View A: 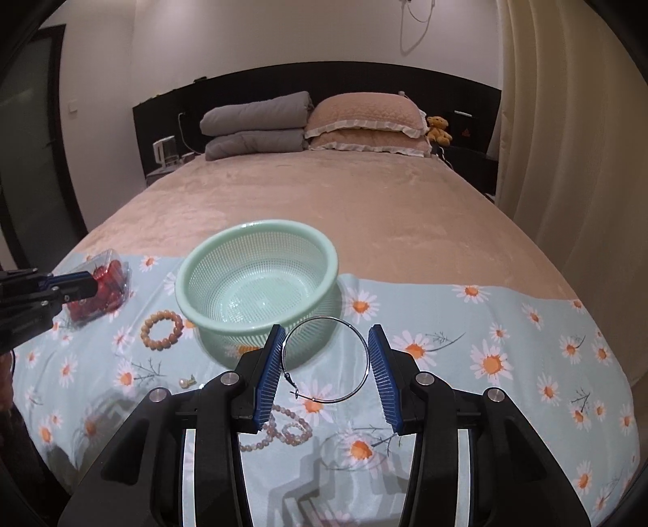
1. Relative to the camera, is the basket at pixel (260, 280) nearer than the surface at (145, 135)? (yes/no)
Yes.
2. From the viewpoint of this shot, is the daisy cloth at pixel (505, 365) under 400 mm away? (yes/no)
Yes.
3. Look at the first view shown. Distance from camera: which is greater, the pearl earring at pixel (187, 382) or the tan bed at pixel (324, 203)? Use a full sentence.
Given the pearl earring at pixel (187, 382) and the tan bed at pixel (324, 203), the farther one from the lens is the tan bed.
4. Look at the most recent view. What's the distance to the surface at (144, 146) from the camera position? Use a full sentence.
From where the picture was taken, the surface at (144, 146) is about 1632 mm away.
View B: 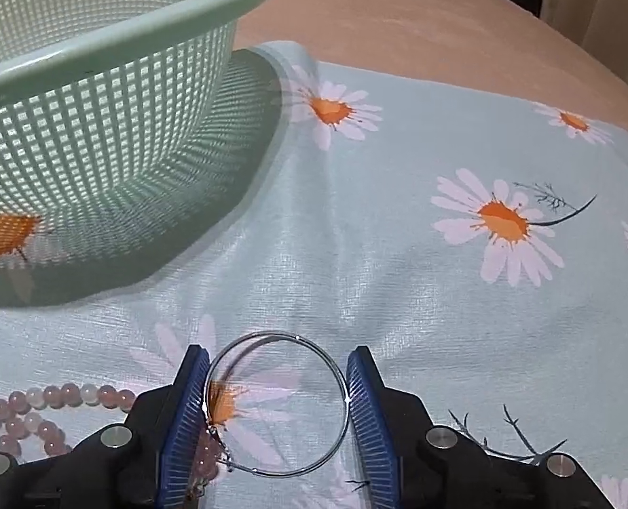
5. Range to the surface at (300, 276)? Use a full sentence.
The camera depth at the surface at (300, 276) is 134 mm.
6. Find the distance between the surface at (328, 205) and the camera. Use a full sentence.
The camera sees the surface at (328, 205) at a depth of 153 mm.
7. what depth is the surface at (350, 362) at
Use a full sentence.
Looking through the camera, the surface at (350, 362) is about 114 mm away.
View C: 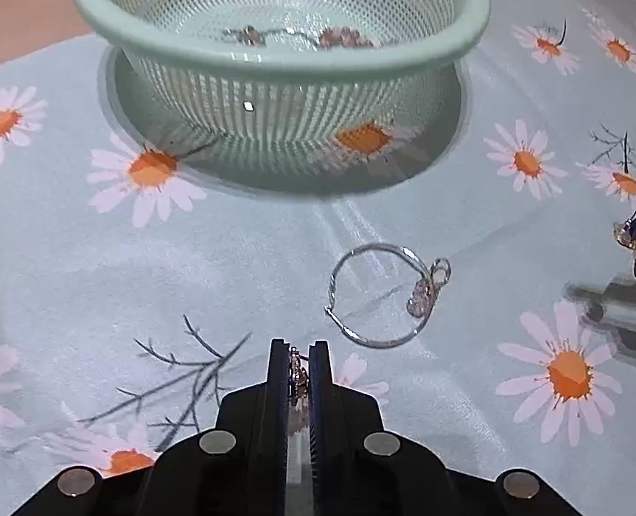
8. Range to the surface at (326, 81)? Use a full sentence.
The distance from the camera to the surface at (326, 81) comes out to 145 mm.
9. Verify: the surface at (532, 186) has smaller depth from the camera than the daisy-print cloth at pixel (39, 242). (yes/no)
No.
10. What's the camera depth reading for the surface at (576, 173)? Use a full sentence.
The surface at (576, 173) lies at roughly 240 mm from the camera.
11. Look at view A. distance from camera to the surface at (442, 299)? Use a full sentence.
From the lens, the surface at (442, 299) is about 333 mm away.
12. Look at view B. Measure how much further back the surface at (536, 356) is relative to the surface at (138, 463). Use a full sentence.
The surface at (536, 356) is farther from the camera than the surface at (138, 463) by 59 mm.
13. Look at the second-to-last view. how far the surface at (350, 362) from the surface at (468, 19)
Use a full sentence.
distance from the surface at (350, 362) to the surface at (468, 19) is roughly 446 mm
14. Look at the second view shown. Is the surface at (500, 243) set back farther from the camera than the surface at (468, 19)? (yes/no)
No.
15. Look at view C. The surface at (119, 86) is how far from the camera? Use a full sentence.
The camera sees the surface at (119, 86) at a depth of 216 mm.
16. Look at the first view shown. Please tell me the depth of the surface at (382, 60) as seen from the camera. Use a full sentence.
In camera coordinates, the surface at (382, 60) has a depth of 1194 mm.
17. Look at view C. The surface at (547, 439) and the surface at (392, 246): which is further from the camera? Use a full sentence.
Looking at the surface at (547, 439) and the surface at (392, 246), the one further back is the surface at (392, 246).
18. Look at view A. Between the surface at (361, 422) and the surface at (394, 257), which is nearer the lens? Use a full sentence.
Measured from the camera, the closer of the surface at (394, 257) and the surface at (361, 422) is the surface at (361, 422).
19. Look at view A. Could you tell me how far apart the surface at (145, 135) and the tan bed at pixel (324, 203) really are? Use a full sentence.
From the surface at (145, 135) to the tan bed at pixel (324, 203) it is 2142 mm.
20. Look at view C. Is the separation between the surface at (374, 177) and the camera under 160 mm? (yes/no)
No.
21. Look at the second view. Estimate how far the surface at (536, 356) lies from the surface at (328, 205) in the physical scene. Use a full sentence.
Going straight from the surface at (328, 205) to the surface at (536, 356) covers 92 mm.
